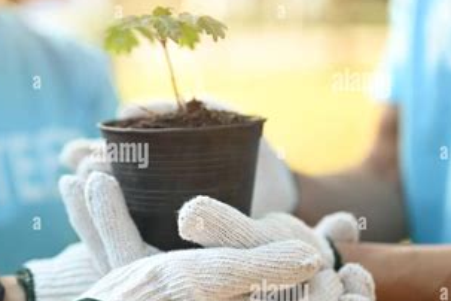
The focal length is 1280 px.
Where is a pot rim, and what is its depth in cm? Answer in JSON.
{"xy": [179, 128], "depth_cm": 77.9}
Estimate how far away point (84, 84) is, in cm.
124.3
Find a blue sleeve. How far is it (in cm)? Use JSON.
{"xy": [398, 39], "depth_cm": 120.2}
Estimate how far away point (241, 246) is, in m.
0.79
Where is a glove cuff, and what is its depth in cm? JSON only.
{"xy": [51, 291], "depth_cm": 83.4}
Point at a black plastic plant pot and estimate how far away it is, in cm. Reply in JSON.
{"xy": [182, 172], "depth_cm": 79.3}
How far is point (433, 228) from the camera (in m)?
1.14
